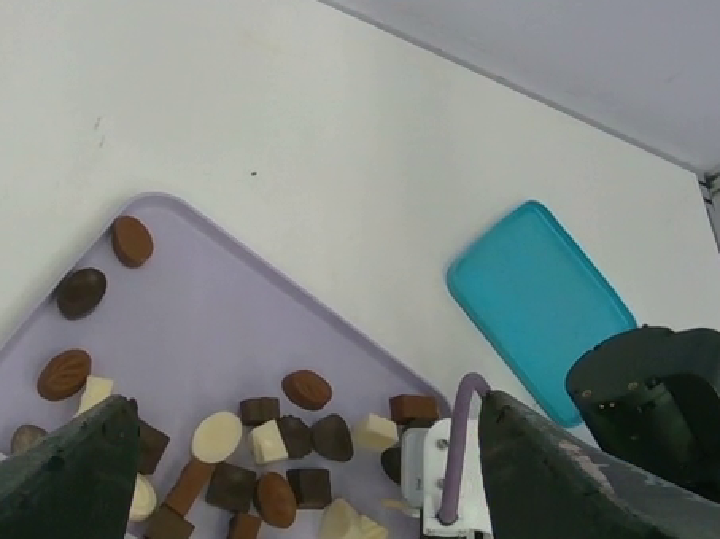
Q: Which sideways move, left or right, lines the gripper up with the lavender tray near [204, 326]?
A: Left.
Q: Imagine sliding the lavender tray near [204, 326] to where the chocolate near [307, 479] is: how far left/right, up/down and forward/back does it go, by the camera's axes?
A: Right 2.9 in / down 4.0 in / back 1.0 in.
